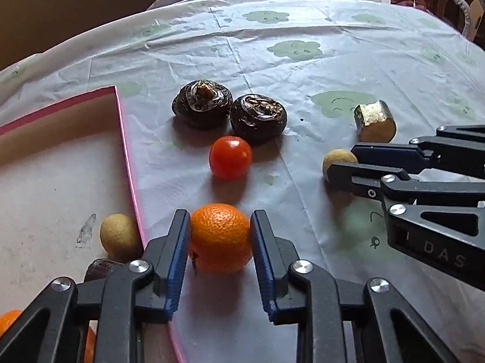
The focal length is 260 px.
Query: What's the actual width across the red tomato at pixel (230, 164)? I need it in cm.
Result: 2.9 centimetres
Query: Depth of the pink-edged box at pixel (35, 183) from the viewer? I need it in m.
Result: 0.177 metres
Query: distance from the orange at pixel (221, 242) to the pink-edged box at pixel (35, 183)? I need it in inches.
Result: 6.6 inches
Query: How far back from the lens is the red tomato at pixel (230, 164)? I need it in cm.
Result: 16.6 centimetres
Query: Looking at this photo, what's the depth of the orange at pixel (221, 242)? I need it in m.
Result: 0.113 metres
